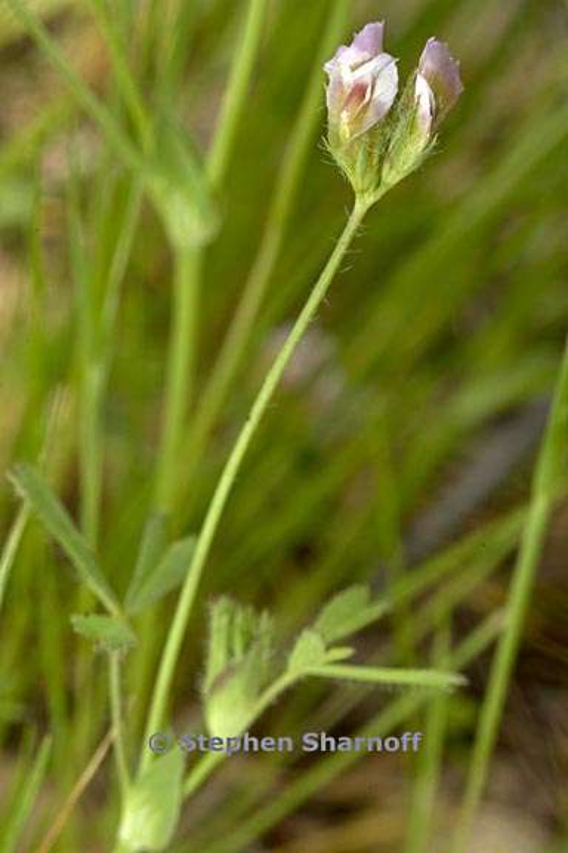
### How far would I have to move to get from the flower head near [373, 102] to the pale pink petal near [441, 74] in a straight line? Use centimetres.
0.4 cm.

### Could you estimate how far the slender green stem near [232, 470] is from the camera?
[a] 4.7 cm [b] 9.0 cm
b

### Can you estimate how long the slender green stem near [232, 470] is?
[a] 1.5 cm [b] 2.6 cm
b

